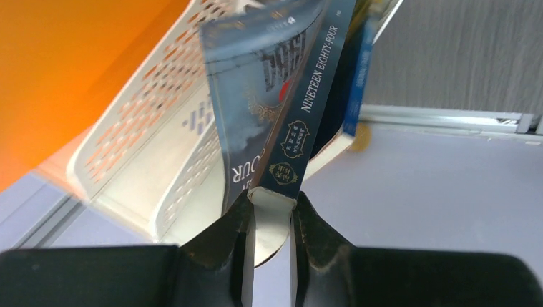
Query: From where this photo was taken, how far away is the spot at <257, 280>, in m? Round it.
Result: Its depth is about 0.37 meters.
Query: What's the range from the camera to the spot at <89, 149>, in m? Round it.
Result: Roughly 0.26 meters.
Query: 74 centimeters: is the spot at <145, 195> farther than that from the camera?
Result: No.
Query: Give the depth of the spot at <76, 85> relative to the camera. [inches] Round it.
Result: 11 inches.
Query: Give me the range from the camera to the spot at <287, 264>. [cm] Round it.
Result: Roughly 38 centimeters.
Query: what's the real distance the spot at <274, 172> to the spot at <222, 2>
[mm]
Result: The distance is about 303 millimeters.
